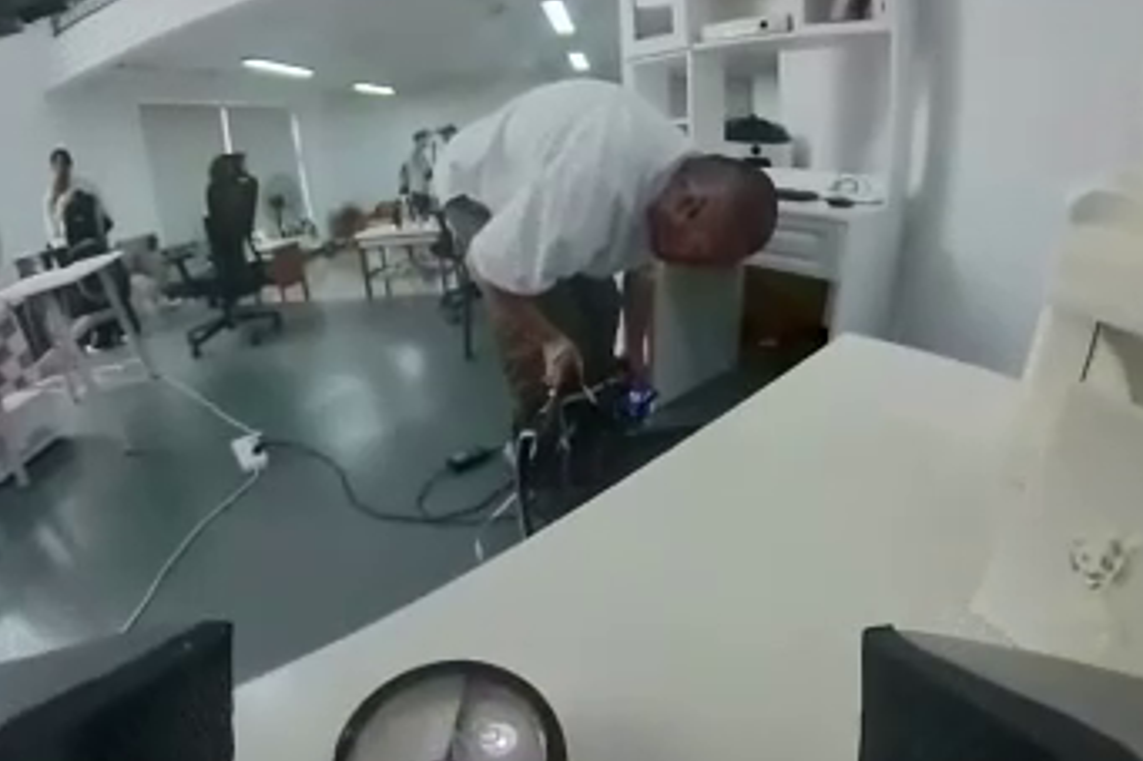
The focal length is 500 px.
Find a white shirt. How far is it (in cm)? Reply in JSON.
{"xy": [568, 165], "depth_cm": 90.6}
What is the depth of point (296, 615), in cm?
107.2
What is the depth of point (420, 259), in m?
3.745
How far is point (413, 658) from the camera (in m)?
0.143
